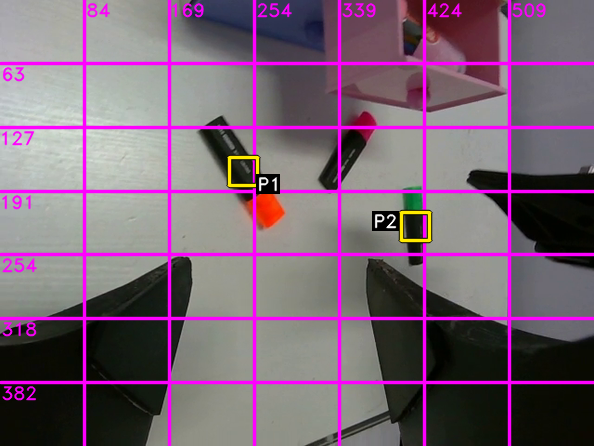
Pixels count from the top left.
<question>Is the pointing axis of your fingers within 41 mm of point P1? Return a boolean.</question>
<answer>False</answer>
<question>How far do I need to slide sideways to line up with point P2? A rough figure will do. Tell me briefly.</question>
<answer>Something like 169 mm to the right.</answer>
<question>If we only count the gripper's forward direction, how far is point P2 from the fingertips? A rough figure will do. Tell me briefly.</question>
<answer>225 mm from the fingertips.</answer>
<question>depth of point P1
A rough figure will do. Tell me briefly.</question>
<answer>Looks like 317 mm.</answer>
